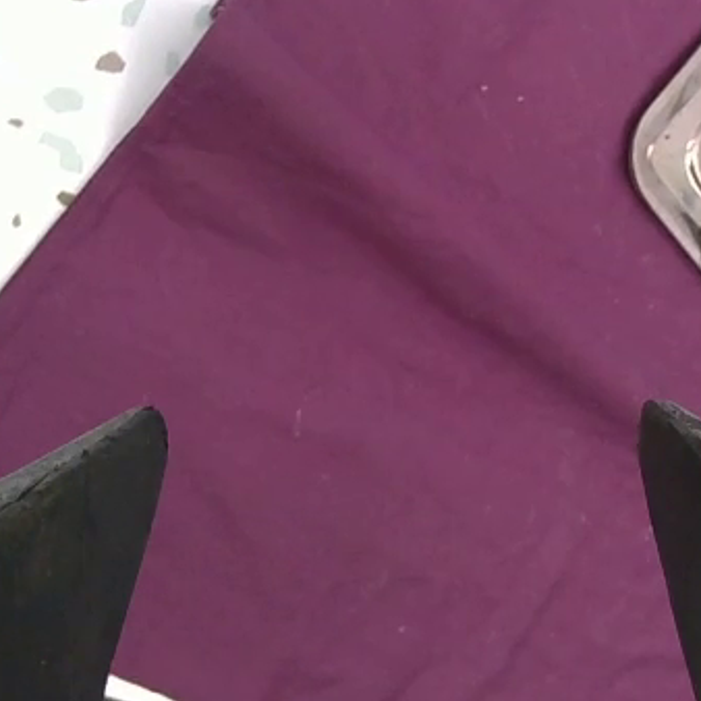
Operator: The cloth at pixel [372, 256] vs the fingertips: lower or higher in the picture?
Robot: higher
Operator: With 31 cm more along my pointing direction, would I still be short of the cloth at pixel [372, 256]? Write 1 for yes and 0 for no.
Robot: 0
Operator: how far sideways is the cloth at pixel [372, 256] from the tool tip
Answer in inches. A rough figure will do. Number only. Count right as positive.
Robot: -1
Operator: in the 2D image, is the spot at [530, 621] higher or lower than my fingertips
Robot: lower
